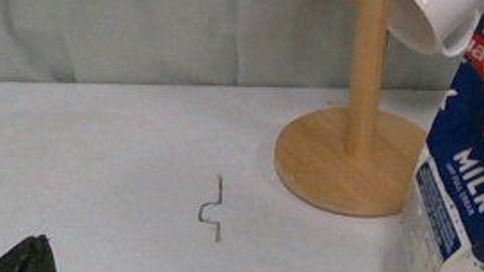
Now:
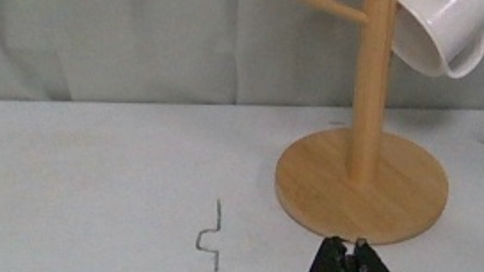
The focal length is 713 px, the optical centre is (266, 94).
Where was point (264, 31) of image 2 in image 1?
[264, 12]
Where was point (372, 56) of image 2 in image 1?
[369, 33]
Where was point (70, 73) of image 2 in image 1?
[75, 55]
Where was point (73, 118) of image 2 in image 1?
[78, 98]
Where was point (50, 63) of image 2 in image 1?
[56, 45]
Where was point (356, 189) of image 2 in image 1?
[354, 164]
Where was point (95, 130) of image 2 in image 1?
[99, 110]
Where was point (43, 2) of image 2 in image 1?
out of view
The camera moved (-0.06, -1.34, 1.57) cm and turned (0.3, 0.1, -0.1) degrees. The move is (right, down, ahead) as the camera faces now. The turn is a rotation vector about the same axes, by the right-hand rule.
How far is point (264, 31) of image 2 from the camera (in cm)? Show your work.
Same point in image 1: (264, 12)
Lens distortion: small
With the camera's turn undone = (264, 12) rotated by (-0.3, -0.1, 0.1) degrees = (263, 16)
Shift in y = 16 - 31 = -15 px
Pixels from centre = 16 - 94 = -78 px
Depth = (focal length * move down - pixels from centre * move ahead) / shift = (713 * (-1.34) - (-78) * 1.57) / (-15) = (-955.42 - (-122.46)) / (-15) = -832.96 / (-15) = 55.5 cm
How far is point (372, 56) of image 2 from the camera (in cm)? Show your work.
Same point in image 1: (369, 33)
Lens distortion: small
With the camera's turn undone = (369, 33) rotated by (-0.3, -0.1, 0.1) degrees = (368, 37)
Shift in y = 37 - 56 = -19 px
Pixels from centre = 37 - 94 = -57 px
Depth = (focal length * move down - pixels from centre * move ahead) / shift = (713 * (-1.34) - (-57) * 1.57) / (-19) = (-955.42 - (-89.49)) / (-19) = -865.93 / (-19) = 45.6 cm
